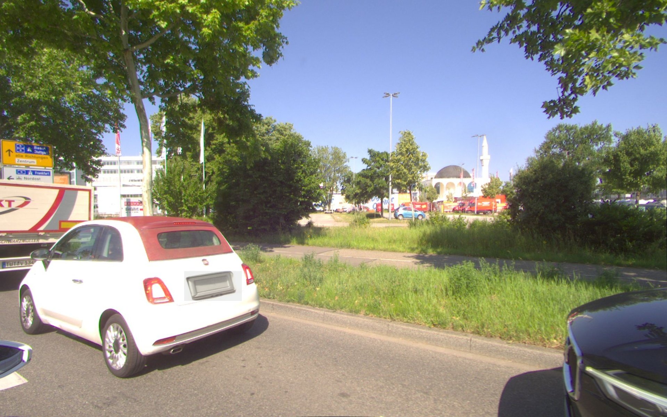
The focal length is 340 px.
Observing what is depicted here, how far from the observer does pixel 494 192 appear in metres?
47.8

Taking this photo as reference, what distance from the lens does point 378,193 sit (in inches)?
1529

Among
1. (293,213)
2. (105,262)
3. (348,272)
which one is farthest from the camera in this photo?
(293,213)

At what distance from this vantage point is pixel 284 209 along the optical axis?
1754 cm

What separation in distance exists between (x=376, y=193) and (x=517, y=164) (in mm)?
25851

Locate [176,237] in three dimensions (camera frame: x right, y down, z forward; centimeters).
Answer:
(-174, 24, 376)

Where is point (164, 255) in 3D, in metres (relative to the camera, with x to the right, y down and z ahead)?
(-1.74, 0.40, 3.50)

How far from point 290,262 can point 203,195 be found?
16635mm

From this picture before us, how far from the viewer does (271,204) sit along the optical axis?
690 inches

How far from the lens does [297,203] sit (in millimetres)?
18390

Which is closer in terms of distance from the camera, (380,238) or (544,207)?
(544,207)

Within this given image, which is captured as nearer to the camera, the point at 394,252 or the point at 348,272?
the point at 348,272

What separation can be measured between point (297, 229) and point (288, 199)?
6.38 ft

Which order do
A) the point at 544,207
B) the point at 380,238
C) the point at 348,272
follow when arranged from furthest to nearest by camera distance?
1. the point at 380,238
2. the point at 544,207
3. the point at 348,272

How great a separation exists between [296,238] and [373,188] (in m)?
22.3

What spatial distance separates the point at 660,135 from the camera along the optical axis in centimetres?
2508

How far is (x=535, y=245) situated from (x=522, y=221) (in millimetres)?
1546

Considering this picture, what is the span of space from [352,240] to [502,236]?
18.5ft

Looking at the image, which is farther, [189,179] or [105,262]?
[189,179]

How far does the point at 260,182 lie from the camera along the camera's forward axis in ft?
55.3

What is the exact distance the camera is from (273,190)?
17.4 meters

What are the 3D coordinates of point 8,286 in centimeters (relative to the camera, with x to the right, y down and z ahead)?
(-703, 149, 737)

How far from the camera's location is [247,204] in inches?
684
